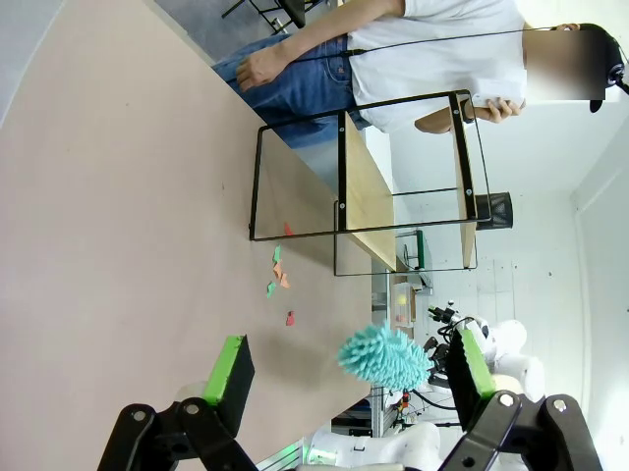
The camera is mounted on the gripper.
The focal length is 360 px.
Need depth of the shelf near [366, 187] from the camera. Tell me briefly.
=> Maybe 601 millimetres.
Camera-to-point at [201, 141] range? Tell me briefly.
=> About 456 millimetres from the camera.
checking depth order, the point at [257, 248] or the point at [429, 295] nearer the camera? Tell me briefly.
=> The closer one is the point at [257, 248].
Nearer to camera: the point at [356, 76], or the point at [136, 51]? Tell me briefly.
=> The point at [136, 51] is in front.
